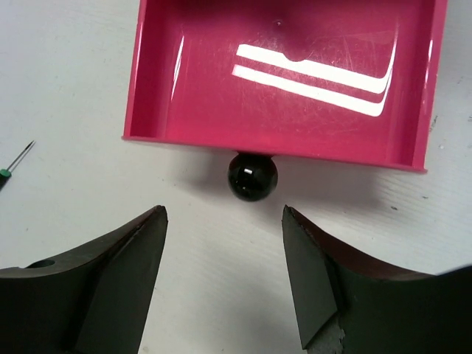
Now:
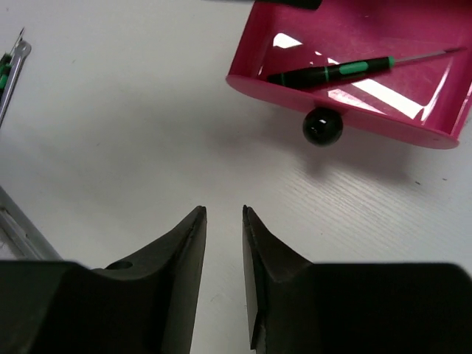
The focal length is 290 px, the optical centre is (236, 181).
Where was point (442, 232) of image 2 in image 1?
[437, 266]
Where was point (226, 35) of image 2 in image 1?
hidden
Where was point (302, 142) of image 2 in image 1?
hidden
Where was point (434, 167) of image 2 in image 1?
[408, 185]
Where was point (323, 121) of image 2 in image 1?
[249, 171]
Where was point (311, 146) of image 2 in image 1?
hidden
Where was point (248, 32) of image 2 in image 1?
[137, 77]
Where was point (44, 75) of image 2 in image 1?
out of view
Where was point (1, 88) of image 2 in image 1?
out of view
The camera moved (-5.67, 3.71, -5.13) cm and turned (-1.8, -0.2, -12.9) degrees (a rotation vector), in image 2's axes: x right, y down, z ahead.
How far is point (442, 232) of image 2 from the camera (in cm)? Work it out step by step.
In image 1: (437, 266)
Lens distortion: small
Corrected for the turn = (437, 266) rotated by (1.8, 0.2, 12.9) degrees = (413, 299)
Parallax in y = 299 - 232 = 67 px
Pixels from centre = 299 - 181 = 118 px
Depth = (focal length * move down - pixels from centre * move ahead) / parallax = (290 * 3.71 - 118 * (-5.13)) / 67 = (1075.9 - (-605.34)) / 67 = 1681.24 / 67 = 25.1 cm
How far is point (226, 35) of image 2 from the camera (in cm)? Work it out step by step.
In image 1: hidden, so can't triangulate
Depth: about 35.1 cm
